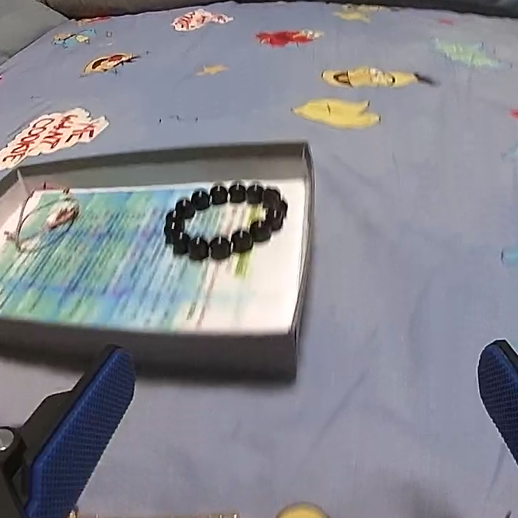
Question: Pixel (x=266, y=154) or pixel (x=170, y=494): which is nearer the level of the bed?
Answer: pixel (x=170, y=494)

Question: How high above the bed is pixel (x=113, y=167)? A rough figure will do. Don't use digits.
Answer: two centimetres

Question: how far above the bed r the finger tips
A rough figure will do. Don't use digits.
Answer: eight centimetres

